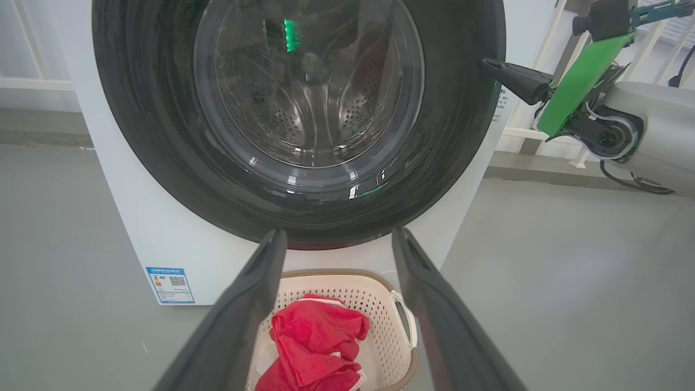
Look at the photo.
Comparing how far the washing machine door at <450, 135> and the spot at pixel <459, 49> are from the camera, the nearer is the spot at pixel <459, 49>.
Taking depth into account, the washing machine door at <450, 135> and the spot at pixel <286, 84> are 24.1 cm apart.
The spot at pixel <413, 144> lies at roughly 38.4 cm from the camera.
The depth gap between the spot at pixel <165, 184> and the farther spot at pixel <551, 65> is 89.5 cm.
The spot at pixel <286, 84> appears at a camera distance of 38.0 cm.
